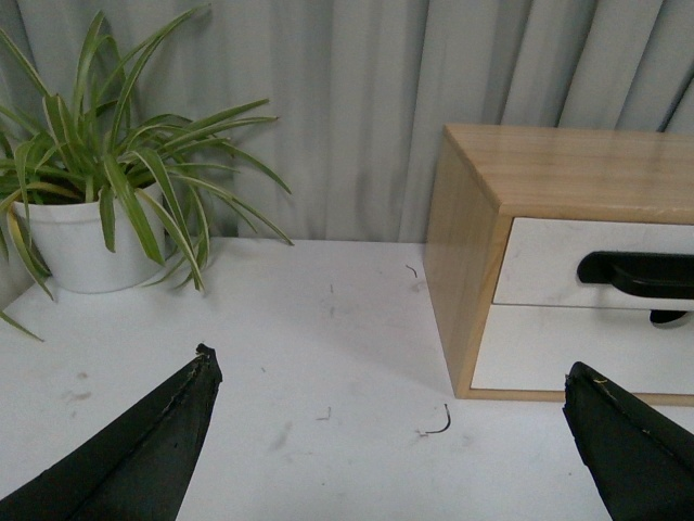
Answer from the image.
1. Sliding the black handle straight sideways out of the frame, which way is the shorter trip, right or left?
right
2. Judged from the camera's view, is the sentence 'the black handle is not on the gripper's left' false or true?
true
